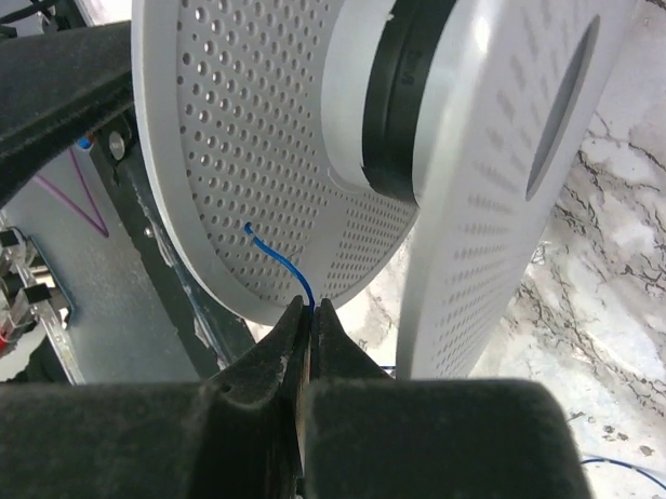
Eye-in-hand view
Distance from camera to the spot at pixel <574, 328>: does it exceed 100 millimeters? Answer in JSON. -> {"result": true}
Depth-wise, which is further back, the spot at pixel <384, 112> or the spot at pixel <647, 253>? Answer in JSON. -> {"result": "spot at pixel <647, 253>"}
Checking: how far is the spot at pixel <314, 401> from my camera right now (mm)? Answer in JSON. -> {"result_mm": 32}
